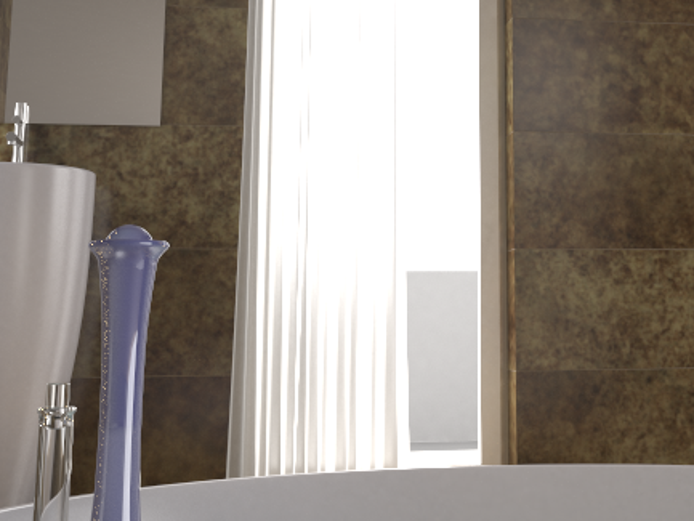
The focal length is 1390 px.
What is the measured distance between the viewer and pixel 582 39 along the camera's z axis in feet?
13.9

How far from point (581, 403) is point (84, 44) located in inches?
71.0

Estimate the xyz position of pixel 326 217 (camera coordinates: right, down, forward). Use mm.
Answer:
(-58, -131, 4115)

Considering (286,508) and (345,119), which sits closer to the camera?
(286,508)

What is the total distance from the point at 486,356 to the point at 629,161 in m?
0.74

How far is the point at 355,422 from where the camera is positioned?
4.08m

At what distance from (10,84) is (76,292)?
27.9 inches

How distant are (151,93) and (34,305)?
2.52ft

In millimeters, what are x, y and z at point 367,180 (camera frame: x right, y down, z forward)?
(63, -240, 4149)

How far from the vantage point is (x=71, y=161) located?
4.10 m

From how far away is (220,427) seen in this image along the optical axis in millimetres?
4093

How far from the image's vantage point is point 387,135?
13.5 feet

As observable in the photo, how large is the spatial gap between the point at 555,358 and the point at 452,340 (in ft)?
8.47

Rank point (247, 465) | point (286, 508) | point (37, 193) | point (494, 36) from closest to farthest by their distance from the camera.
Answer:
point (286, 508), point (37, 193), point (247, 465), point (494, 36)

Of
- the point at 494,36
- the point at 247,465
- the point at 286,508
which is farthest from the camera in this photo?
the point at 494,36

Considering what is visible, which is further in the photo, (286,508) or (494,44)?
(494,44)

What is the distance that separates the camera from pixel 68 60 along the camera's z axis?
13.5ft

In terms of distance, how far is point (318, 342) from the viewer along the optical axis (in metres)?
4.09

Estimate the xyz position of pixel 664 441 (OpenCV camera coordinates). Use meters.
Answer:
(0.95, 0.54, 4.20)

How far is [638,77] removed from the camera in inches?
167

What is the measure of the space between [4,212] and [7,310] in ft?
0.80

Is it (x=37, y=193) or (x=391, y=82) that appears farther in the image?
(x=391, y=82)

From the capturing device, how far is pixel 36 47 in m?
4.09
